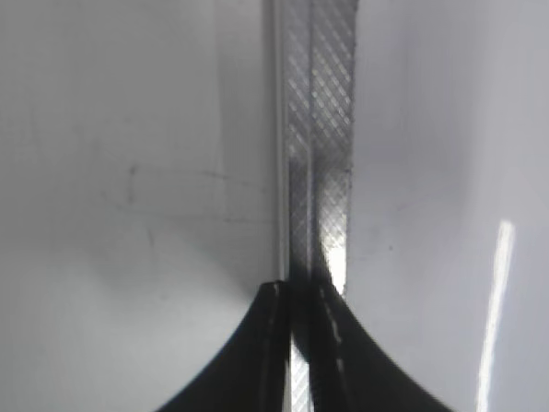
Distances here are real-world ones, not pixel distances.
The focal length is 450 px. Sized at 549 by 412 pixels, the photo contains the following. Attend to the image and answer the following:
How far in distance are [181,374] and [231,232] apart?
45mm

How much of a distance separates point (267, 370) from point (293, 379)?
5.2cm

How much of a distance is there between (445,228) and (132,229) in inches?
3.25

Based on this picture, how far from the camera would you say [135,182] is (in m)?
0.11

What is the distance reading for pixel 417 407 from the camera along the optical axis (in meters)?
0.07

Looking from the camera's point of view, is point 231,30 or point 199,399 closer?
point 199,399

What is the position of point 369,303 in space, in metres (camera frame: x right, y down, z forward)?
(0.027, 0.027, 0.127)

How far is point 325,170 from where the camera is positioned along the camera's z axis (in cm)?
10.7

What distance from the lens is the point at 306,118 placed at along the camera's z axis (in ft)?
0.34

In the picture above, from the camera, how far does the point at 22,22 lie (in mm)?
99

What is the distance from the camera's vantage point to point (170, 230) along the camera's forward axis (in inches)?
4.64

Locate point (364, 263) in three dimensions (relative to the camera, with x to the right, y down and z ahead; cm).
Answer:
(2.4, 1.5, 12.3)

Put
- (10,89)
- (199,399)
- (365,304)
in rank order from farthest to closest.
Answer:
(365,304) > (10,89) > (199,399)

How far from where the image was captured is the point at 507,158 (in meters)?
0.12

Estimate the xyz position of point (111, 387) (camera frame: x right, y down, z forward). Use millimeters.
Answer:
(-45, 51, 130)

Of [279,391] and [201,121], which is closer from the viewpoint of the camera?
[279,391]

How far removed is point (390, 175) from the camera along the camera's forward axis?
4.55 inches

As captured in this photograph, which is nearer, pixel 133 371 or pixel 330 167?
pixel 330 167

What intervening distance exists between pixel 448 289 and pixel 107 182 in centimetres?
9.6

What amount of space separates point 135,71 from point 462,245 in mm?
96

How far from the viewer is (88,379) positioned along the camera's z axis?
12.8 centimetres

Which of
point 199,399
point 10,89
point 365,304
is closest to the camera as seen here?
point 199,399

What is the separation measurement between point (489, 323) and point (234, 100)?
0.10 metres
